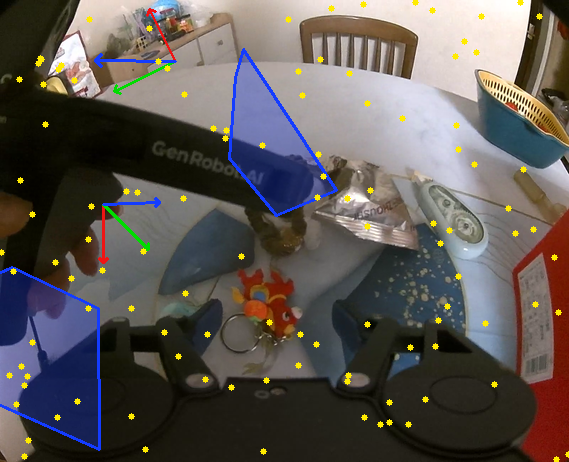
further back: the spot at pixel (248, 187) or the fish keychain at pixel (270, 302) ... fish keychain at pixel (270, 302)
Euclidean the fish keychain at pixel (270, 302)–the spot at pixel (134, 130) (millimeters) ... 135
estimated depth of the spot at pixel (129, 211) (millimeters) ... 256
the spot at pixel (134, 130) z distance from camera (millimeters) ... 67
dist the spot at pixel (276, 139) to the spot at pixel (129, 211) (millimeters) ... 188
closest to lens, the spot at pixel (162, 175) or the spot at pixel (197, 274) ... spot at pixel (162, 175)
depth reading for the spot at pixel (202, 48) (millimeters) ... 763
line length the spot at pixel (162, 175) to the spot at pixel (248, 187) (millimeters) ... 31
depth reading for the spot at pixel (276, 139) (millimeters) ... 295
